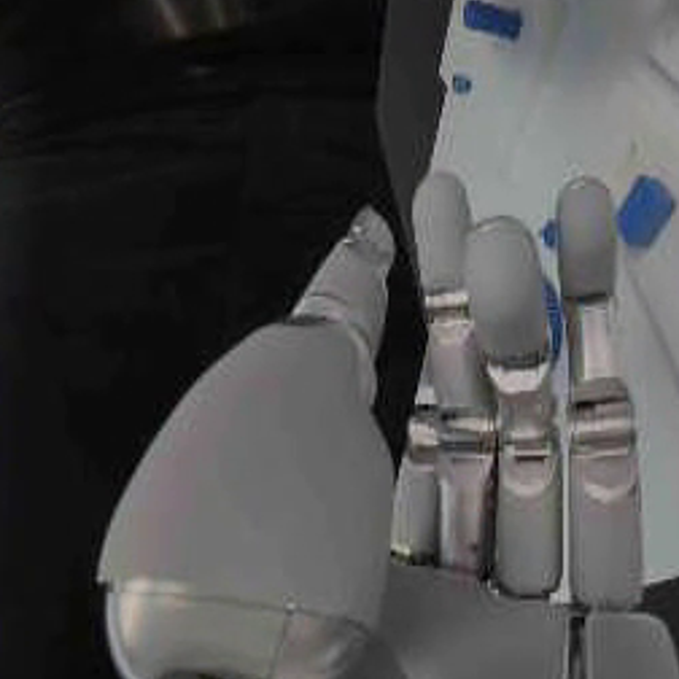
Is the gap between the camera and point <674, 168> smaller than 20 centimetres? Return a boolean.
true
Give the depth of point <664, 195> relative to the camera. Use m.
Point <664, 195> sits about 0.102 metres away.
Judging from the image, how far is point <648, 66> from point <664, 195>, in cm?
About 5.0 centimetres, straight-line.
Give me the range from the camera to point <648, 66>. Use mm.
105 millimetres.
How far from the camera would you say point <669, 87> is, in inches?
Close to 3.8 inches.
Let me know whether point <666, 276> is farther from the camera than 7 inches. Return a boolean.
false
